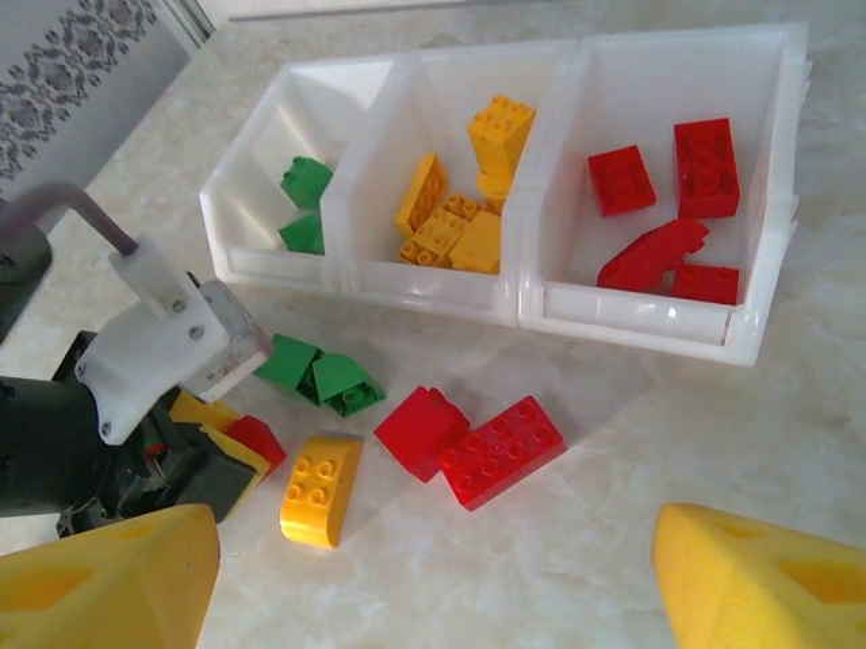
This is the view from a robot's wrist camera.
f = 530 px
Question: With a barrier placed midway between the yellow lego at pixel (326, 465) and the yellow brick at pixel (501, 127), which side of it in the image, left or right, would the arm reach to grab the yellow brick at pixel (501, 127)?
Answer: right

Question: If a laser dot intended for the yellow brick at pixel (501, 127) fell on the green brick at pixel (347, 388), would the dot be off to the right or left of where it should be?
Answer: left

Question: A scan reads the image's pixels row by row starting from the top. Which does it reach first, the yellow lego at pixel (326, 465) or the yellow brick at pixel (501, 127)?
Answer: the yellow brick

